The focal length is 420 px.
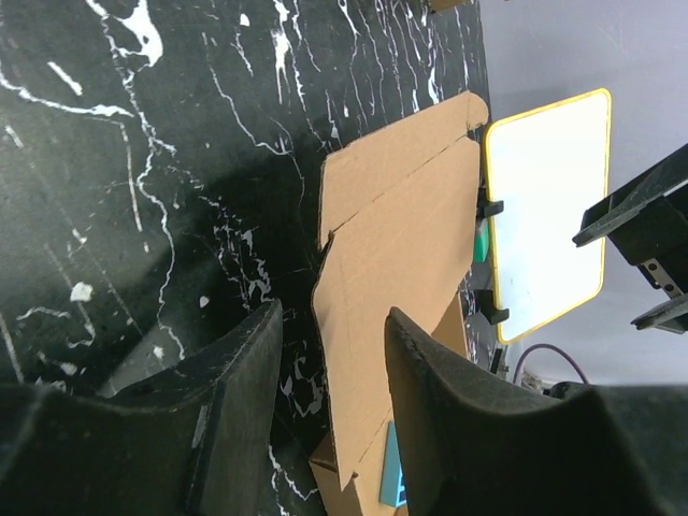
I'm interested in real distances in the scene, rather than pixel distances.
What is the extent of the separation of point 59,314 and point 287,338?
0.112m

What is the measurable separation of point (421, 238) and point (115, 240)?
0.166m

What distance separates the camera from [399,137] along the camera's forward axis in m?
0.201

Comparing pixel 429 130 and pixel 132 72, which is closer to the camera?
pixel 132 72

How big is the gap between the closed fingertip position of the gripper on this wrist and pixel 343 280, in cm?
2.2

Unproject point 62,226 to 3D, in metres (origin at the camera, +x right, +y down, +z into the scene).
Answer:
(-0.082, -0.010, 0.125)

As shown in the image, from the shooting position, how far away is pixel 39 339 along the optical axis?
120 mm

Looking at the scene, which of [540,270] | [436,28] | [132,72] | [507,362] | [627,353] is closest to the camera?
[132,72]

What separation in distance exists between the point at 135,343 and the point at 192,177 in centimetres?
6.6

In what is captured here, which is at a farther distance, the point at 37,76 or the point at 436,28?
the point at 436,28

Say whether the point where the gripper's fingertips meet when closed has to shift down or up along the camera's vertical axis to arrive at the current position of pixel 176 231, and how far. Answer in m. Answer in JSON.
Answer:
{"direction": "up", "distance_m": 0.030}

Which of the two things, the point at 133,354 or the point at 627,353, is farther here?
the point at 627,353

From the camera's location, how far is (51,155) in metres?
0.122

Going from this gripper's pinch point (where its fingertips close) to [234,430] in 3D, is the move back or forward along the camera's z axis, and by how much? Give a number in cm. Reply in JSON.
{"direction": "back", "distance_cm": 7.0}

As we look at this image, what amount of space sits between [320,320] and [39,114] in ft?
0.349

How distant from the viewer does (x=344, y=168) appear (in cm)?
15.8

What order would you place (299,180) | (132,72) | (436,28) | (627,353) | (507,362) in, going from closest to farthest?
(132,72) < (299,180) < (436,28) < (507,362) < (627,353)

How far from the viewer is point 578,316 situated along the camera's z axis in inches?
31.42

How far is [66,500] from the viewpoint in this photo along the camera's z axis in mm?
36

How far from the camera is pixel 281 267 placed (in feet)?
0.697

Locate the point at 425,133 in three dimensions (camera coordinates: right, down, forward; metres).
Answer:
(0.049, -0.070, 0.231)

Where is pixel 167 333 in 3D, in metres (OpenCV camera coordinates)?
(-0.063, 0.027, 0.157)

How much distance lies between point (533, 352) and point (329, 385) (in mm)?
847

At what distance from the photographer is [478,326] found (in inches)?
22.26

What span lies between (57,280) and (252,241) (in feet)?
0.276

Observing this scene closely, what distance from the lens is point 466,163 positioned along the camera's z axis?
0.311 meters

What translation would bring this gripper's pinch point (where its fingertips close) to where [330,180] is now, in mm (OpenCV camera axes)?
(0, -48, 1)
